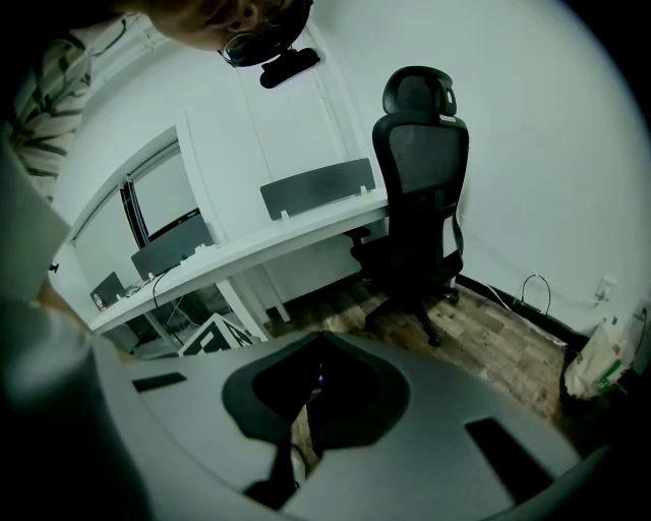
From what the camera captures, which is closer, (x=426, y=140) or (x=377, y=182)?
(x=426, y=140)

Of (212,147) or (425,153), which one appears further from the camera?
(212,147)

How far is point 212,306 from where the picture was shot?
4.882ft

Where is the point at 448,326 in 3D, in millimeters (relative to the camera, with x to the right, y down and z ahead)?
(736, 415, 715)

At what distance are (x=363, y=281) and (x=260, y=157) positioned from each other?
1347mm

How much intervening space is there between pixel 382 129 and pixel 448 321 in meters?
1.036

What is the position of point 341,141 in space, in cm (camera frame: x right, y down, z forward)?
(13.1, -83.9, 97.4)

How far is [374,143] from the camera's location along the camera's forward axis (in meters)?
0.363

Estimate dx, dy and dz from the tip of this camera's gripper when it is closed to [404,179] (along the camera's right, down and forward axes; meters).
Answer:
(0.260, -0.293, 0.313)

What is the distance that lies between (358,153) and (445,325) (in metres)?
1.362

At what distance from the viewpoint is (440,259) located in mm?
534

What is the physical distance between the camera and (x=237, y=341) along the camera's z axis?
0.390 feet

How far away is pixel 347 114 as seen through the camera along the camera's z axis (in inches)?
37.98

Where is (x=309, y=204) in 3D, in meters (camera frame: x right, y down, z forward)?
(-0.094, -0.354, 1.012)

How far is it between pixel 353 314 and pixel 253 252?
88.0 centimetres

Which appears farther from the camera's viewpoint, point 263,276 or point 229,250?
point 263,276

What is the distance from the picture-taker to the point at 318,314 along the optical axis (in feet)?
3.903

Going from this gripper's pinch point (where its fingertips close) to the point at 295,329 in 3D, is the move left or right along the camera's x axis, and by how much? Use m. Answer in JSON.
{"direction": "left", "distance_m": 0.209}

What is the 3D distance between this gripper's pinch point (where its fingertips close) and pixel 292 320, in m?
1.234

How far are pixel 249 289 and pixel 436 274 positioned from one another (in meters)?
1.248

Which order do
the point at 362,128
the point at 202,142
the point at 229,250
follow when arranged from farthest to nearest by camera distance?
the point at 362,128 → the point at 202,142 → the point at 229,250

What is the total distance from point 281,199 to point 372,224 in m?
0.757

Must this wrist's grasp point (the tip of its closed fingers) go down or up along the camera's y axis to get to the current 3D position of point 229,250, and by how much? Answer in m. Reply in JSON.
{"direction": "up", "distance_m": 0.072}

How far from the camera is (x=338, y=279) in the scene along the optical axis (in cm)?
138.7

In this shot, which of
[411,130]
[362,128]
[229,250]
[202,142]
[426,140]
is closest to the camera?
[411,130]

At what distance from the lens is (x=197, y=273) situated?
1.391ft

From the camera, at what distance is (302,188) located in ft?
3.173
